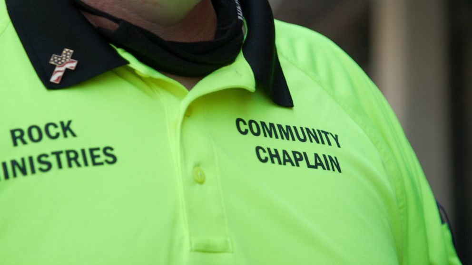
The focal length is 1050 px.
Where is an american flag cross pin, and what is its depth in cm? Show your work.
Pixel: (62, 64)
Edges: (52, 82), (71, 50)
Apparent size = √((71 - 52)² + (82 - 50)²) = 37 px
True size ≈ 2.5 cm
Distance from the camera = focal length · true size / apparent size = 1050 · 2.5 / 37 = 70.9 cm
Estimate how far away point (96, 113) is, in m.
0.70
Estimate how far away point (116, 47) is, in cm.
73.0
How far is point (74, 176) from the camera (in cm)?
67.6
